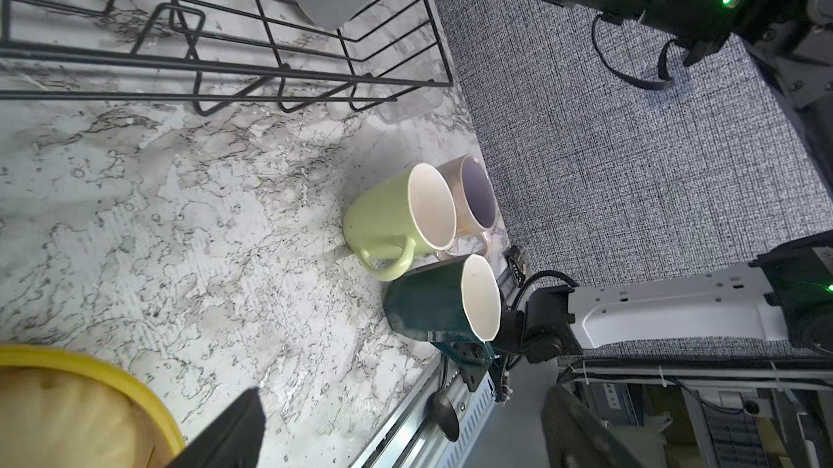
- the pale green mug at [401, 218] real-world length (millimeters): 120
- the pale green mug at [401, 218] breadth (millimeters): 79
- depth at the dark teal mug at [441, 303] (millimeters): 323
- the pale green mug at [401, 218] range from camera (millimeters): 300
